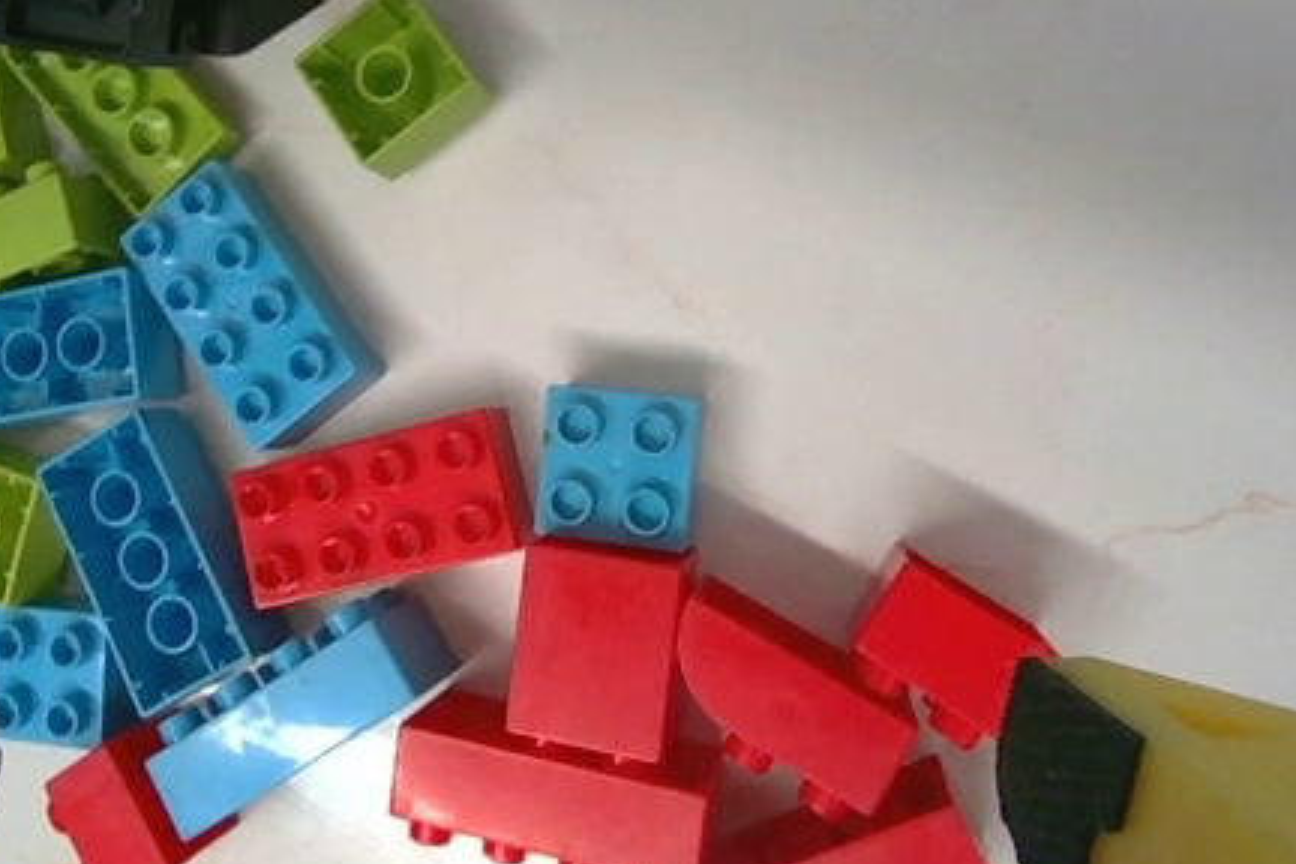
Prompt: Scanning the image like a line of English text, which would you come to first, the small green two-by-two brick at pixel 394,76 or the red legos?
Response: The small green two-by-two brick.

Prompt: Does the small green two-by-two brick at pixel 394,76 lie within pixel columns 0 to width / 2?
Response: Yes.

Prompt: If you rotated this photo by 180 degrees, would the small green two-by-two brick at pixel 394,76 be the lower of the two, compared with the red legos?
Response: Yes.

